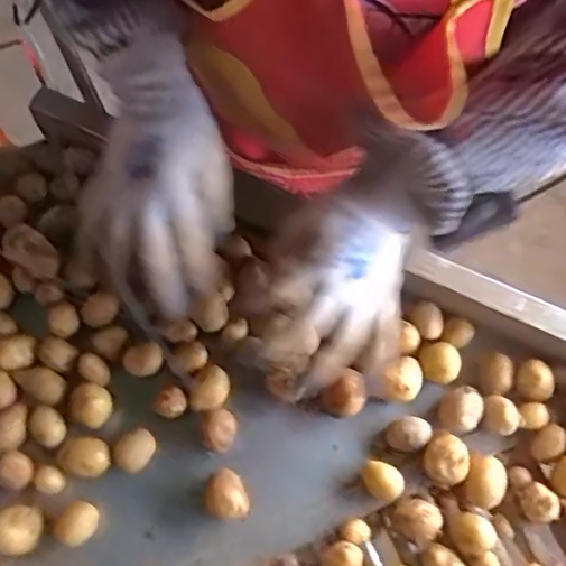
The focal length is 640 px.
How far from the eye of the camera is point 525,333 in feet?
1.857

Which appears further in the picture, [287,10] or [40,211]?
[40,211]

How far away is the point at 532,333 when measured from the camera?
0.563 metres

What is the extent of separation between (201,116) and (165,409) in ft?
0.751

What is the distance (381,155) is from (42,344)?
0.317m

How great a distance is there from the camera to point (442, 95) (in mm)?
386

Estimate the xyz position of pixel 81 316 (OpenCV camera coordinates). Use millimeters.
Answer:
(-174, 29, 543)

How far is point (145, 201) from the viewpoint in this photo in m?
0.437

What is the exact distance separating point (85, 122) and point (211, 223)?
19.4 centimetres

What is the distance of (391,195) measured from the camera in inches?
18.05

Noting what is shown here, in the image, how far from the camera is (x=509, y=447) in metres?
0.547

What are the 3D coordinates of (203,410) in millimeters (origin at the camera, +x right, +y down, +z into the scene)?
(-66, 105, 522)

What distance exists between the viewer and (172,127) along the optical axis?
43.7 cm

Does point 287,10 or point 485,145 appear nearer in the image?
point 287,10

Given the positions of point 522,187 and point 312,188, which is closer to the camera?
point 522,187

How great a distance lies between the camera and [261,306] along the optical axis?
55.1cm

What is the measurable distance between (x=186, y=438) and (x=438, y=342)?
225 mm

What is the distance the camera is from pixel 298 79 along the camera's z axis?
42.7cm

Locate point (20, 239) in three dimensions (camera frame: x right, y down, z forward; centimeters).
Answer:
(-22.7, -3.8, 54.3)

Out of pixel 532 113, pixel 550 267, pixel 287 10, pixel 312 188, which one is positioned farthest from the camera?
pixel 550 267

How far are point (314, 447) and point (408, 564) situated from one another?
11.6cm

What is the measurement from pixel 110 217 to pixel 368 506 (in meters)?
0.306

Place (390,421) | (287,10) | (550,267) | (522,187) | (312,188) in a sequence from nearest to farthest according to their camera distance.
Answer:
(287,10) → (522,187) → (390,421) → (312,188) → (550,267)
